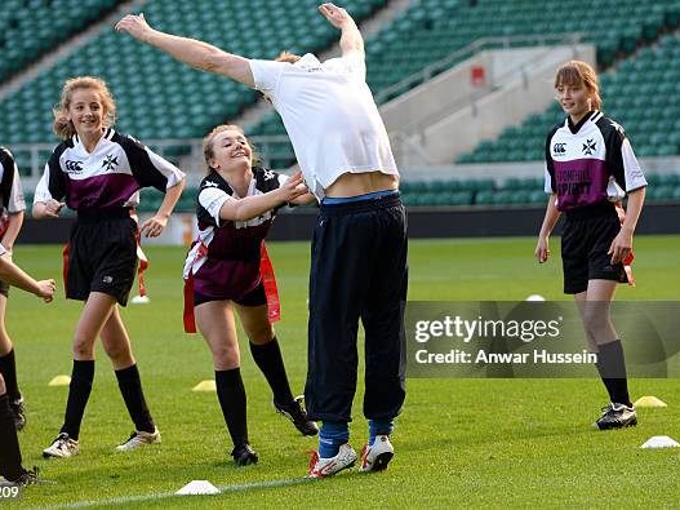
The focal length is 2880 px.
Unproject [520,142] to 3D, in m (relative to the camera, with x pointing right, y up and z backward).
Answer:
(3.50, 2.18, -55.86)

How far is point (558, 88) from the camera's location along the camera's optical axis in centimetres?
1569

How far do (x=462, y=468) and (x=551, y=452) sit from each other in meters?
0.77

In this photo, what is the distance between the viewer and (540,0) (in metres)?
62.5

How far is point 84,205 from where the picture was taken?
15799mm

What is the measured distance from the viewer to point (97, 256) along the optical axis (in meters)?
15.6

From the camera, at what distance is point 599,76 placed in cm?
5746

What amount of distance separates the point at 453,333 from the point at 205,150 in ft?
10.5

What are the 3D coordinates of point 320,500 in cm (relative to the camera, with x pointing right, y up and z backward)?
(-8, -101, -1187)

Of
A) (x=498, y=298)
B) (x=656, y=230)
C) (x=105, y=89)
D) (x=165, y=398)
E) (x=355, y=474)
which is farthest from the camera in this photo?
(x=656, y=230)

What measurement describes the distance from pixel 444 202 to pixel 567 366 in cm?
3548

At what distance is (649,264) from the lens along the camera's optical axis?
123ft

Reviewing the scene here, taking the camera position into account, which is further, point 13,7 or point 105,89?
point 13,7

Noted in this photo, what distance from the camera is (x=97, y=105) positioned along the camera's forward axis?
51.3ft

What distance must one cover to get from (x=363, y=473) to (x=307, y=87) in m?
1.80

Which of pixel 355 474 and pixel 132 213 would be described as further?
pixel 132 213

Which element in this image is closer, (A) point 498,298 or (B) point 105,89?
(B) point 105,89

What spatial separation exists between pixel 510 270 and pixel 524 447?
23171 millimetres

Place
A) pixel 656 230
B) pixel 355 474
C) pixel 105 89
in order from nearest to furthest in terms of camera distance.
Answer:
pixel 355 474, pixel 105 89, pixel 656 230

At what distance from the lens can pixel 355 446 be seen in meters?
14.9

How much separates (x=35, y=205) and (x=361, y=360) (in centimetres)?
606

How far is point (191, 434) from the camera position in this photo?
16169mm

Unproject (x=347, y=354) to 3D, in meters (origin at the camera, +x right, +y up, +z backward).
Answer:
(0.03, -0.45, -12.91)
